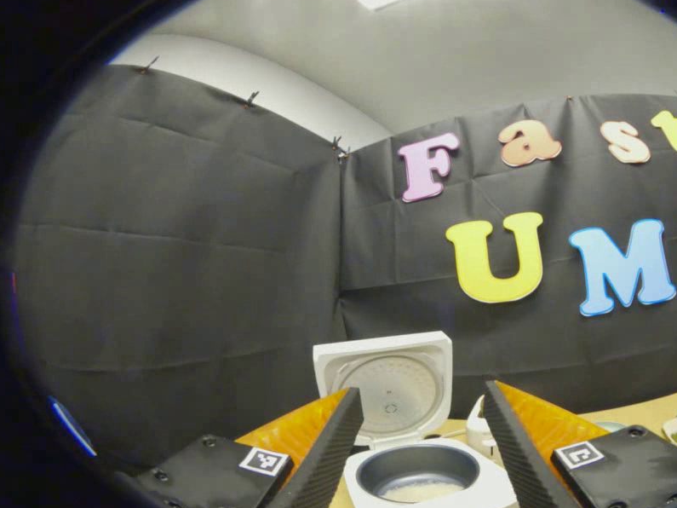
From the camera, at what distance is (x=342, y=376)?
0.411m

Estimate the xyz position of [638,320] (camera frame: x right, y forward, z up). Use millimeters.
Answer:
(827, 387, -210)

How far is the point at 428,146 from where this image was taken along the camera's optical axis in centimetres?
108.0

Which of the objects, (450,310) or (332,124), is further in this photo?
(332,124)

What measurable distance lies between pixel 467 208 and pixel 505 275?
0.316 m

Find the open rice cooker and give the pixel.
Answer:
(427,505)

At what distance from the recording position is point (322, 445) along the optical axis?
0.278ft

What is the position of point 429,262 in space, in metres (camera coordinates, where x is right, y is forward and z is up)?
(0.329, 0.945, -0.032)

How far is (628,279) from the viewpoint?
0.431 meters

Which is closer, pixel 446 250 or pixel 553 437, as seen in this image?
pixel 553 437

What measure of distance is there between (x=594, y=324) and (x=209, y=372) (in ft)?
3.840

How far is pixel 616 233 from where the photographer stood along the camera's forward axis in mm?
482

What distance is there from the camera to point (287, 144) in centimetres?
117.9

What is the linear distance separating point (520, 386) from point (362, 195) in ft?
3.733

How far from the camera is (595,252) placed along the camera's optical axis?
52.9 cm

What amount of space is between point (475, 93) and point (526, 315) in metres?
2.523

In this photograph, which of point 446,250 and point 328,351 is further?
point 446,250

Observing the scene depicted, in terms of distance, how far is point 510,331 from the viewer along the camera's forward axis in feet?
2.241
